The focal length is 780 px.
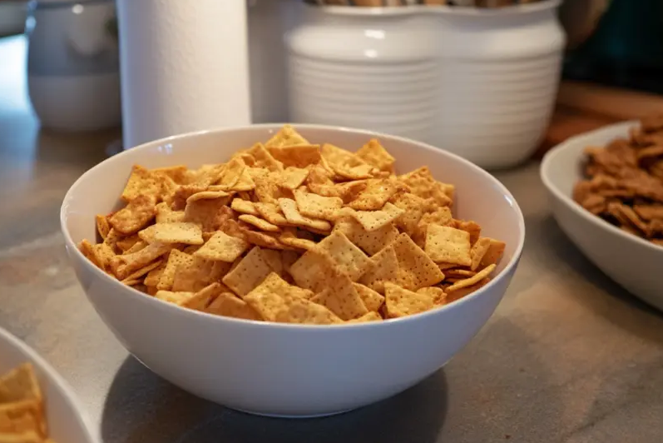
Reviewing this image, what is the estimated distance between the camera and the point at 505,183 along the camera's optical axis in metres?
1.16

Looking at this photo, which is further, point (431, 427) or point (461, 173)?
point (461, 173)

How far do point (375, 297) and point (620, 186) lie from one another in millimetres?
417

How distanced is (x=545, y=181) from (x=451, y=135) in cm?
25

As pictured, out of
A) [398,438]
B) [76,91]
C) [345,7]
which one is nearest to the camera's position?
[398,438]

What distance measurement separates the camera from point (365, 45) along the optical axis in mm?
1037

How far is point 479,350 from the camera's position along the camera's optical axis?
2.46 feet

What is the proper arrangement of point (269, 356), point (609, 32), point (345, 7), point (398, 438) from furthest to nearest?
point (609, 32), point (345, 7), point (398, 438), point (269, 356)

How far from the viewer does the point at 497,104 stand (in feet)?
3.64

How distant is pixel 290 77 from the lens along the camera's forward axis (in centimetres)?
112

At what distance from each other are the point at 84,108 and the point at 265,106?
306mm

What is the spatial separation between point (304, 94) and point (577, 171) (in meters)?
0.38

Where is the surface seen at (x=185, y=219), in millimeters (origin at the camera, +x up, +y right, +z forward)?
(2, -126, 664)

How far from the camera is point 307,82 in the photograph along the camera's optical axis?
108 cm

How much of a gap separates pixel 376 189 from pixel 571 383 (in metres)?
0.24

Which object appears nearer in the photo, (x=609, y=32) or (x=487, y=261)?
(x=487, y=261)

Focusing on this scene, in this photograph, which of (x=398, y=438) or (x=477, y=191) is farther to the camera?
(x=477, y=191)

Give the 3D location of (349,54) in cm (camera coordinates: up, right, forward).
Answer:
(22, 2, 104)

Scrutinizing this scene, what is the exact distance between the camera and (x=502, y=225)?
2.30 feet

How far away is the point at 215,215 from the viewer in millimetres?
657

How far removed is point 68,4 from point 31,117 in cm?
28

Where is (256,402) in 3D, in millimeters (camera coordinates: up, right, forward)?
(-127, -53, 545)

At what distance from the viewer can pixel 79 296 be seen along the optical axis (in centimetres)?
82
